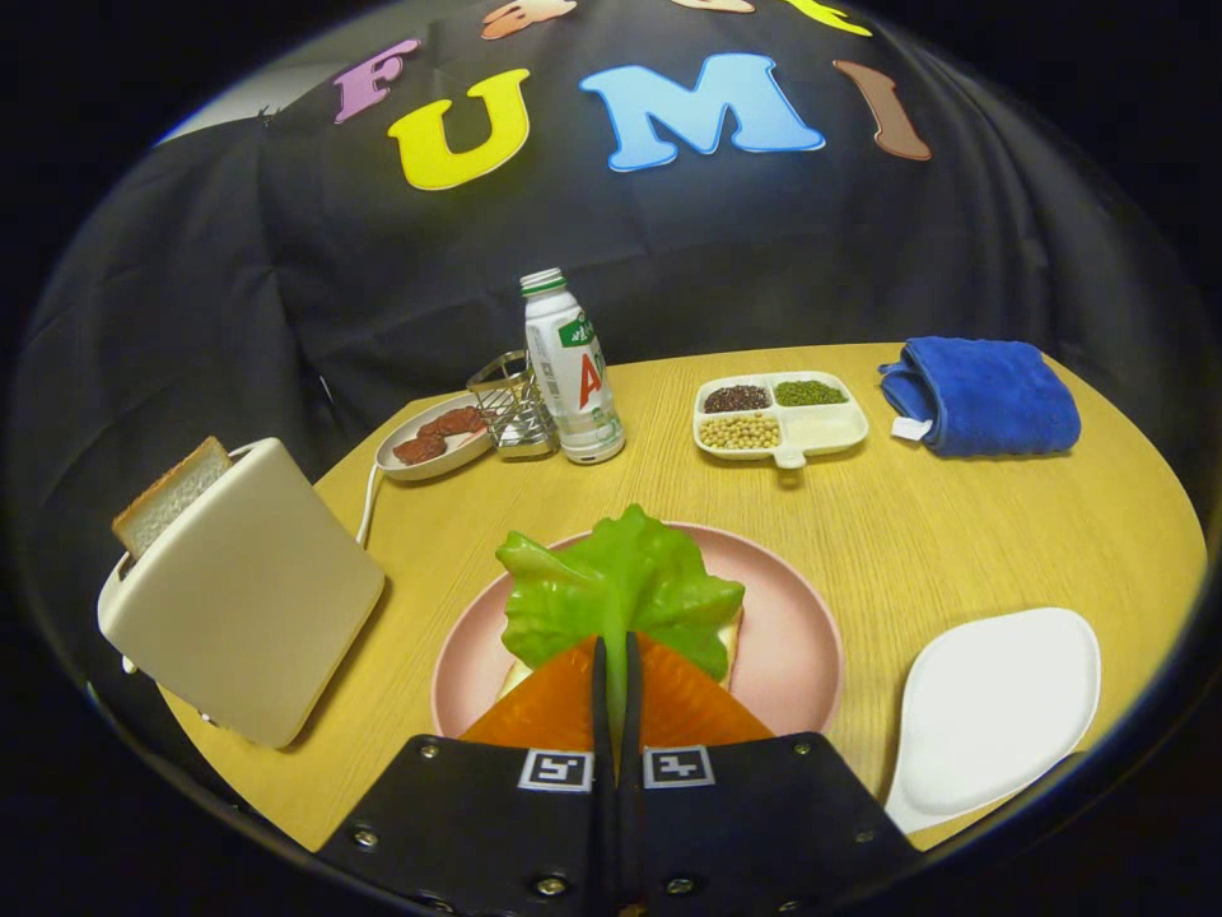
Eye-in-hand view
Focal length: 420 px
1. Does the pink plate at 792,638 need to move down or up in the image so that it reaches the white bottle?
up
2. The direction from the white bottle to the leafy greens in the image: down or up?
down
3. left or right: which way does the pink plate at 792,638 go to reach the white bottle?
left
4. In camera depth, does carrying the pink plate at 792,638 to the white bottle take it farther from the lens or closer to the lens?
farther
